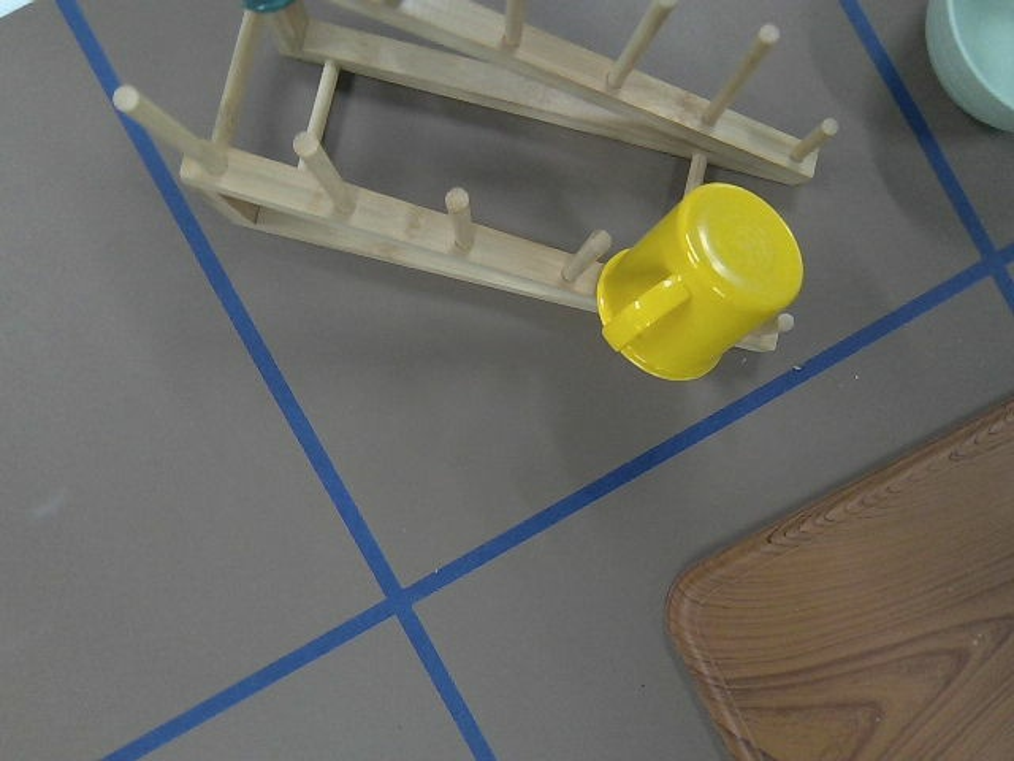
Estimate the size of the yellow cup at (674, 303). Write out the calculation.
Actual size ≈ 9.5 cm
Opposite edges: (618, 351), (777, 216)
Apparent size = √((777 − 618)² + (351 − 216)²) = 209 px
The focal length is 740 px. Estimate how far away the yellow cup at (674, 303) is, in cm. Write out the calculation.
Depth = focal length × actual size / apparent size = 740 × 9.5 / 209 = 33.6 cm
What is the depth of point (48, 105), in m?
0.41
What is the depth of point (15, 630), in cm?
40.6
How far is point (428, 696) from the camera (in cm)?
41.5
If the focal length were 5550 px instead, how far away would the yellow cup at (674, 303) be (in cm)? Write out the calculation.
Depth = focal length × actual size / apparent size = 5550 × 9.5 / 209 = 252.3 cm
